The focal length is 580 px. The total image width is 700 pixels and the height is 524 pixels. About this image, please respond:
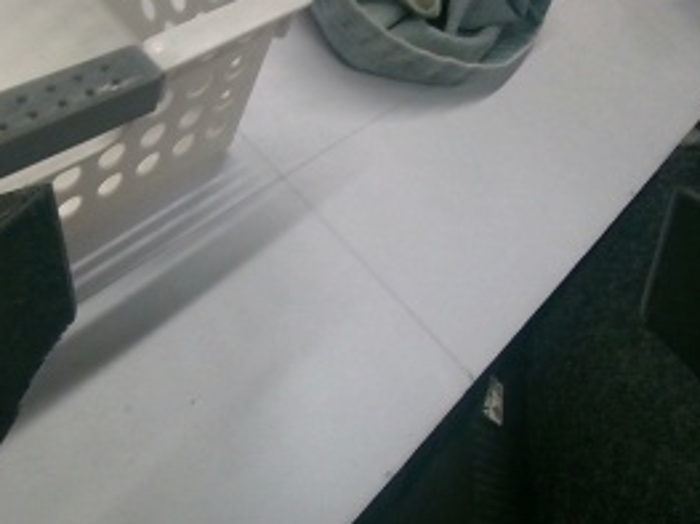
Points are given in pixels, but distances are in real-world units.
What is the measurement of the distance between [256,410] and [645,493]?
0.148 metres

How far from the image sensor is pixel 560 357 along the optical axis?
0.258m

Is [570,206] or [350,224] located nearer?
[350,224]

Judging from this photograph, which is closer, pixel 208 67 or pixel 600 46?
pixel 208 67

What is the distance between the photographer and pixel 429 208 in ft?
0.813

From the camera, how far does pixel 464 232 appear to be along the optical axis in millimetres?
248

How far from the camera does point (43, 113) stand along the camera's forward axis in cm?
10.9

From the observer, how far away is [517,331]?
0.233 metres

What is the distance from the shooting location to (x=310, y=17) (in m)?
0.281

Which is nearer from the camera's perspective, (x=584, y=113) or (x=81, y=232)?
(x=81, y=232)

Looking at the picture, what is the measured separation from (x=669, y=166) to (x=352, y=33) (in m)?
0.187

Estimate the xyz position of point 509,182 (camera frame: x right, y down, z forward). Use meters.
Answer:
(0.074, -0.037, 0.272)

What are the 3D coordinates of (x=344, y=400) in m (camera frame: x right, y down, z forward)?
(-0.002, 0.046, 0.193)

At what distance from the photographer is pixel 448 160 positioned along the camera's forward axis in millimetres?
266

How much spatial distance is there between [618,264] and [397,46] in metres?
0.144

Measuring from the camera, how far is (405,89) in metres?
0.280

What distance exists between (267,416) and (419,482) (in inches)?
2.84

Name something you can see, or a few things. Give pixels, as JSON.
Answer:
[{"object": "white perforated basket", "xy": [158, 19]}]
